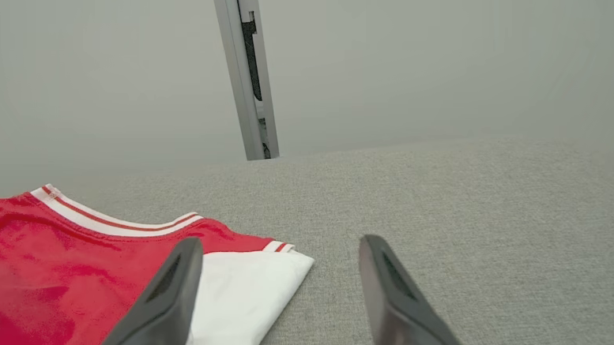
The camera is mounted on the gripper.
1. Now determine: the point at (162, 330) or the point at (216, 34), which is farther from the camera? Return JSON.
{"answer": "point at (216, 34)"}
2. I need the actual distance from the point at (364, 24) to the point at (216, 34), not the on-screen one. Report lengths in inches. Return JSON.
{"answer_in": 9.7}
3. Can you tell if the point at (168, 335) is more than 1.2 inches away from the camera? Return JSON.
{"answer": true}
